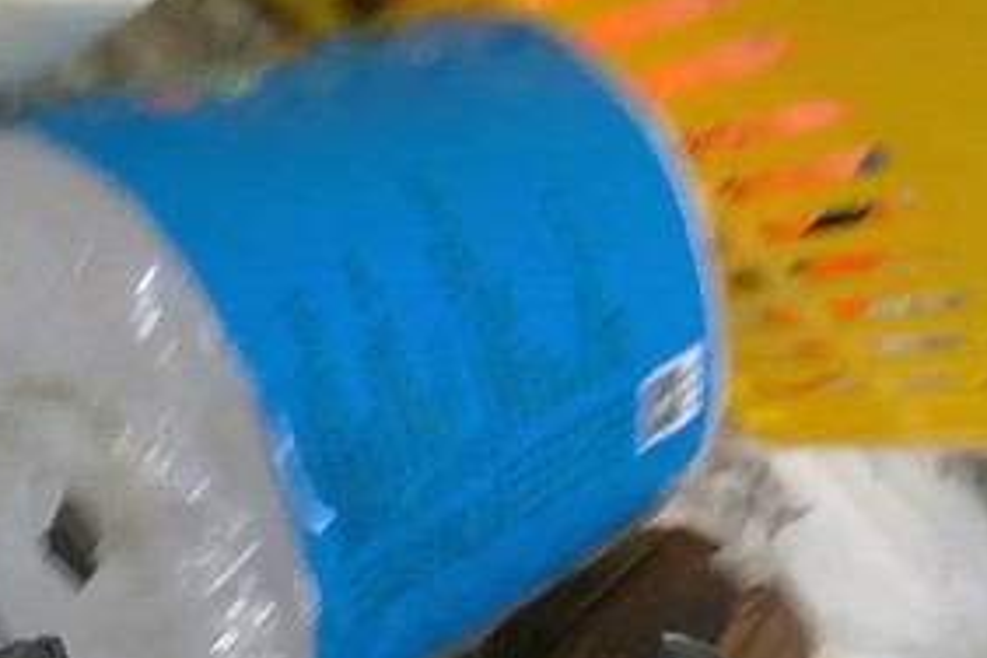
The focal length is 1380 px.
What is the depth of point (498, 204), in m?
0.207
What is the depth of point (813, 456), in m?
0.428
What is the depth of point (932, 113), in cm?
24.6
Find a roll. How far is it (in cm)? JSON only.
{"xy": [271, 369], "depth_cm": 17.6}
